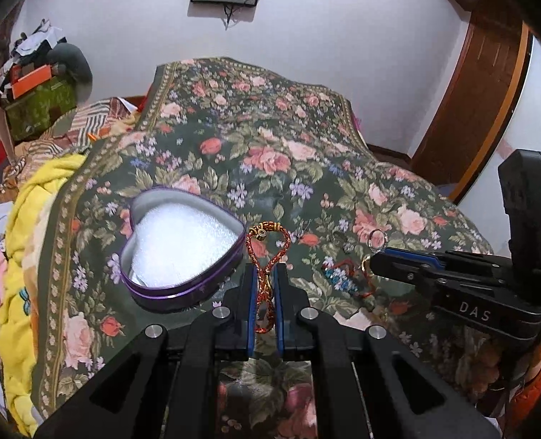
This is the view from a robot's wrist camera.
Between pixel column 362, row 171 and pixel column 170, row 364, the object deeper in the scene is pixel column 362, row 171.
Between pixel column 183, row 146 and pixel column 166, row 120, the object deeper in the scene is pixel column 166, row 120.
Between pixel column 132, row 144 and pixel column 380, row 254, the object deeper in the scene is pixel column 132, row 144.
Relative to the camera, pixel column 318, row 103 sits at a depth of 70.7 cm.
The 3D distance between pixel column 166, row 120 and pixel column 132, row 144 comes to 22.1 cm.
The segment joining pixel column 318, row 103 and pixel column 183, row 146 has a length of 61.9 cm.
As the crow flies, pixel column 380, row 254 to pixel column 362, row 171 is 19.5 cm.
